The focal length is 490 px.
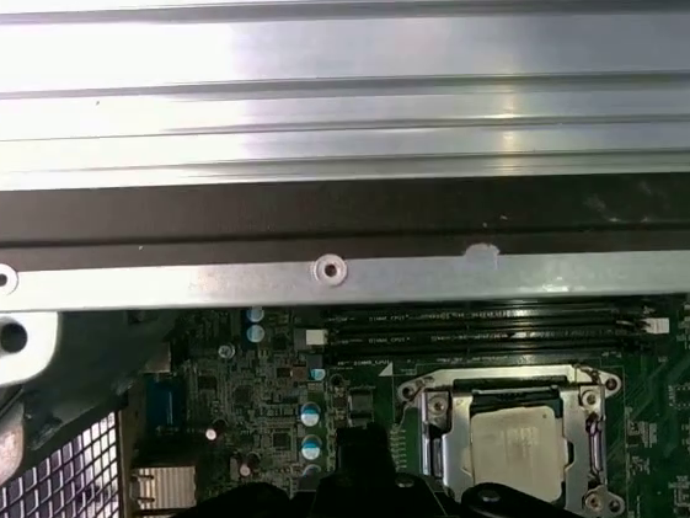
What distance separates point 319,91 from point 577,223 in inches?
7.79

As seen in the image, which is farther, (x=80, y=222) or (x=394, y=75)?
(x=394, y=75)

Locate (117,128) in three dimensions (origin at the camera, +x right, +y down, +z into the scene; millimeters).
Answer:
(-117, -67, 246)

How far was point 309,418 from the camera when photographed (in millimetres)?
212

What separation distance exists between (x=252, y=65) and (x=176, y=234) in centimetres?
19.9

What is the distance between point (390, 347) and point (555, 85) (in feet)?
0.523

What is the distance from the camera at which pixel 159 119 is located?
24.7cm

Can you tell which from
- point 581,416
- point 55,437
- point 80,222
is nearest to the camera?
point 80,222

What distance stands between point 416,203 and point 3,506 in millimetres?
126

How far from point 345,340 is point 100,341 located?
0.395 feet

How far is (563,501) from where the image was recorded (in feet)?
0.717

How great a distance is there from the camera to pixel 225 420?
22.0 cm

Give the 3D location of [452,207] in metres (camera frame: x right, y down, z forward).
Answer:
(0.016, -0.008, 0.073)

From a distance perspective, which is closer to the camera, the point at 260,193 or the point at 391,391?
the point at 260,193

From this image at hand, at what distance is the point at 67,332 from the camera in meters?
0.077

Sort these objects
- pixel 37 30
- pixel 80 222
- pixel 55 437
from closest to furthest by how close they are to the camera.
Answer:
1. pixel 80 222
2. pixel 55 437
3. pixel 37 30

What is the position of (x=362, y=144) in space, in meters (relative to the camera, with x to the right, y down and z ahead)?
(0.009, -0.059, 0.252)

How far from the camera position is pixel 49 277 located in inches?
2.83

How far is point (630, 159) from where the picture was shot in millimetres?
258

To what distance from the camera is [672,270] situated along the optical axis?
0.075 meters

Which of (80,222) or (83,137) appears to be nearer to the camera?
(80,222)

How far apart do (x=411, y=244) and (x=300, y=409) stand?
166mm

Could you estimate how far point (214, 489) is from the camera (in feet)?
0.697
